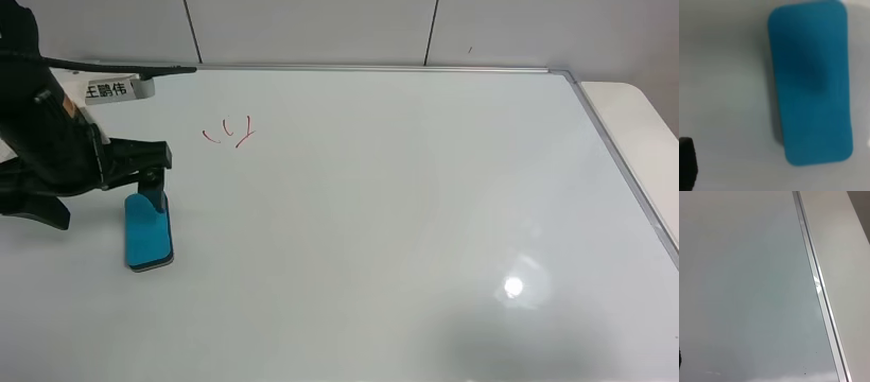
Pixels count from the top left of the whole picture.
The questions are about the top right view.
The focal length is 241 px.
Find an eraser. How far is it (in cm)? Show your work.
Pixel: (811, 81)
Endpoints: (776, 87), (849, 78)
Apparent size = sqrt((849 - 776)**2 + (87 - 78)**2) = 74 px
True size ~ 5.1 cm
Distance from the camera = focal length * true size / apparent size = 241 * 5.1 / 74 = 16.6 cm
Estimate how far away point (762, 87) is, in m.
0.18
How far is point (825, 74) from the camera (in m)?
0.17
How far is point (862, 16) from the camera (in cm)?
16.5
